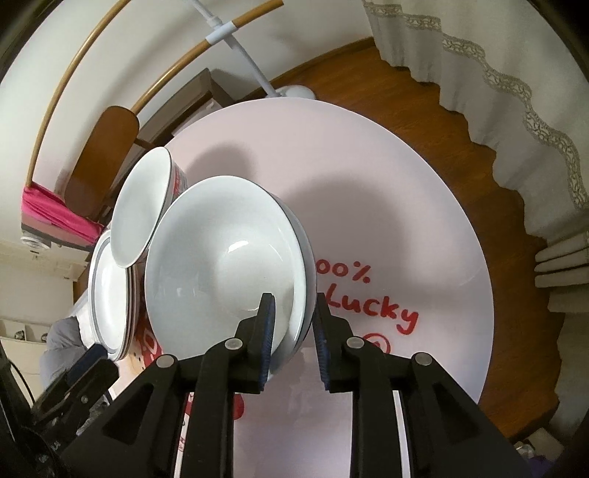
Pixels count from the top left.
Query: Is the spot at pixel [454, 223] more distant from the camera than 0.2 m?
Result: no
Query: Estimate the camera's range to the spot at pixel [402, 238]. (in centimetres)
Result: 14.9 cm
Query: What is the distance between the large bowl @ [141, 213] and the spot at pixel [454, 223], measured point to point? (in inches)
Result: 12.3 in
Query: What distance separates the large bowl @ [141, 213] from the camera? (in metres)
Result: 0.233 m
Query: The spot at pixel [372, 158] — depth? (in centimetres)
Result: 16.9 cm
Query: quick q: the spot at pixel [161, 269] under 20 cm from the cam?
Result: yes
